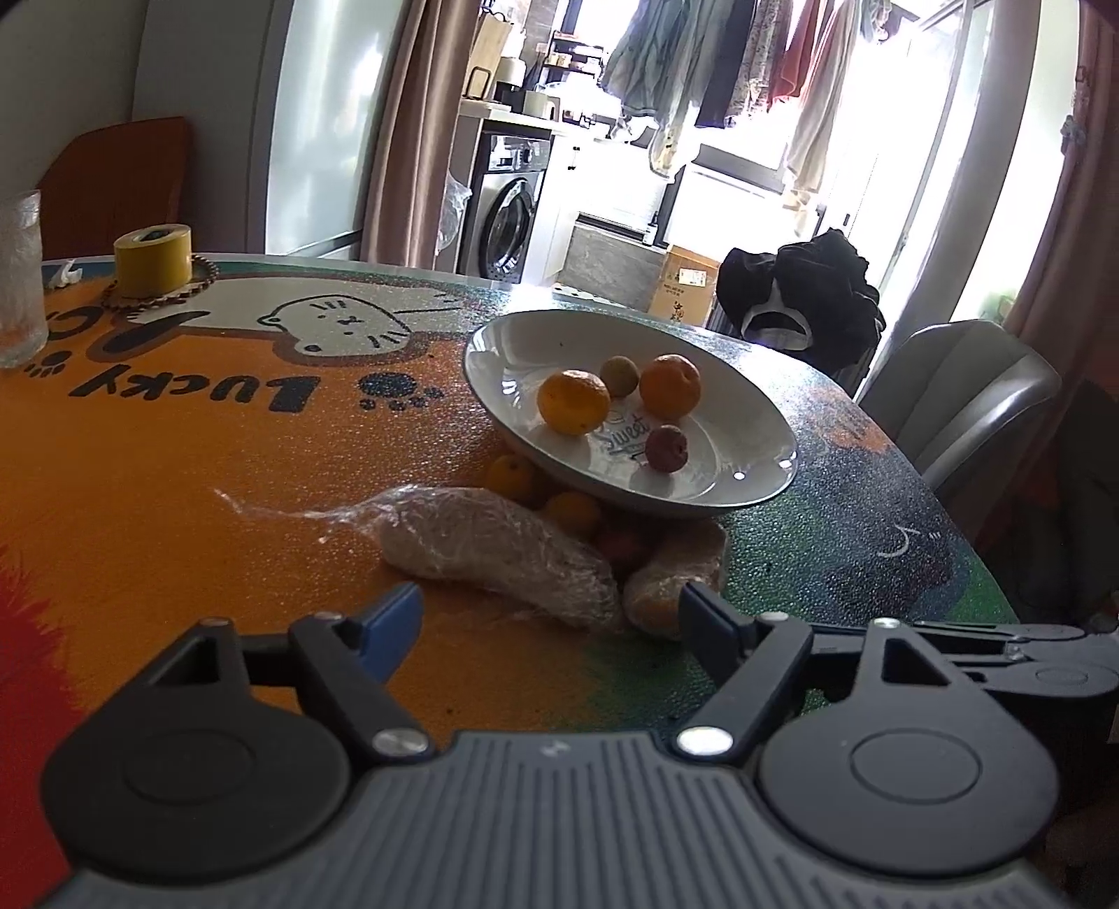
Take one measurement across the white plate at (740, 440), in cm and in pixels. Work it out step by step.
True size ≈ 19.4 cm
Opposite edges: (465, 350), (792, 477)
Apparent size = √((792 - 465)² + (477 - 350)²) = 351 px
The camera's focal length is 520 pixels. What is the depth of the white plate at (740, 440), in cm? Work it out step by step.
Distance = focal length · true size / apparent size = 520 · 19.4 / 351 = 28.7 cm
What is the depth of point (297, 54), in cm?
61.2
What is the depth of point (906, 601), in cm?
25.6
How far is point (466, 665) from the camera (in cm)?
17.8
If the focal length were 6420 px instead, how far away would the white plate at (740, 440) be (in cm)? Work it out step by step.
Distance = focal length · true size / apparent size = 6420 · 19.4 / 351 = 354.8 cm
